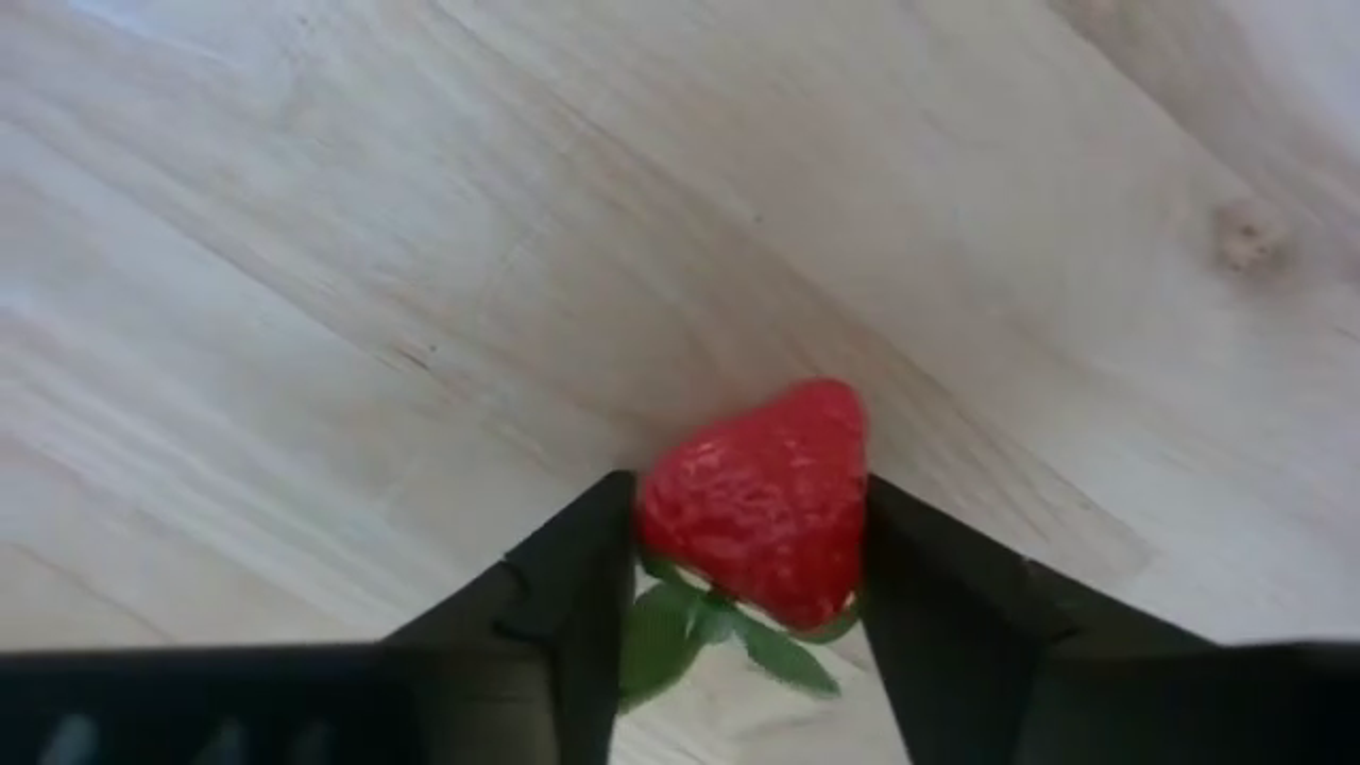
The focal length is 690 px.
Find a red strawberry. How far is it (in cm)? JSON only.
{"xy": [753, 496], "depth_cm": 8.5}
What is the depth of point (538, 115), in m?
0.091
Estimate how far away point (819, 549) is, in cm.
8.5
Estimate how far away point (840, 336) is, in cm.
9.9
